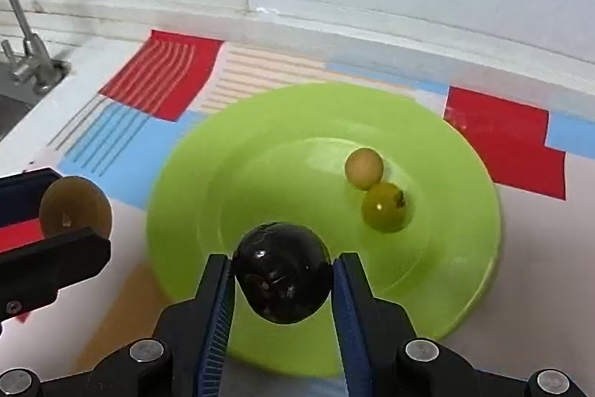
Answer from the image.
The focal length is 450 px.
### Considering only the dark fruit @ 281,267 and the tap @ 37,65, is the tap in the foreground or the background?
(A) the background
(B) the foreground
A

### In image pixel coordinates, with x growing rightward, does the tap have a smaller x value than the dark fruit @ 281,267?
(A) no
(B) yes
B

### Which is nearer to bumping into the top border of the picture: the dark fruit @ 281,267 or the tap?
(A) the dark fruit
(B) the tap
B

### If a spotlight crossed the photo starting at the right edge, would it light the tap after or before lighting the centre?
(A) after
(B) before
A

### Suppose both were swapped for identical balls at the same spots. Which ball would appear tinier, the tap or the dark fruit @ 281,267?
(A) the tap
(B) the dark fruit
A

